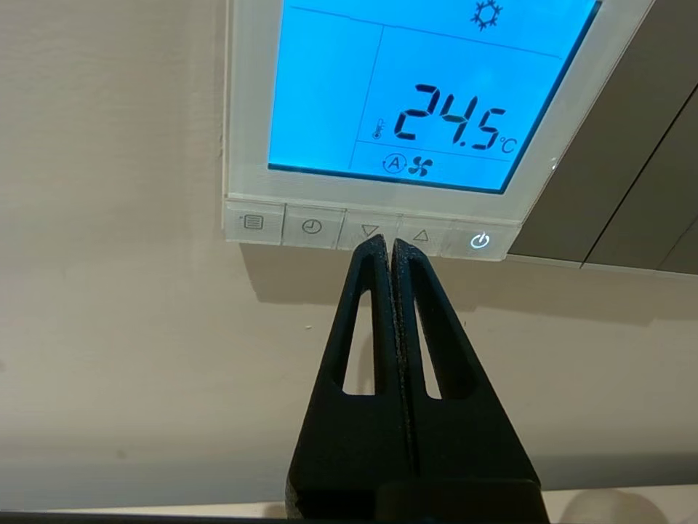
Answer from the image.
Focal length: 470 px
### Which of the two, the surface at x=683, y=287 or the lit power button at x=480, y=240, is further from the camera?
surface at x=683, y=287

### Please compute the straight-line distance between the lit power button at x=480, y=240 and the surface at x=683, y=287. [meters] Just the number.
0.117

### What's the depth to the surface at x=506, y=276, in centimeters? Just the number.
18.3

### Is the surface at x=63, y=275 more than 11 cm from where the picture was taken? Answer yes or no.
Yes

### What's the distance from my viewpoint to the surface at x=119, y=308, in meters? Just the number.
0.176

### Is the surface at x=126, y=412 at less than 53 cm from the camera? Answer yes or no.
Yes

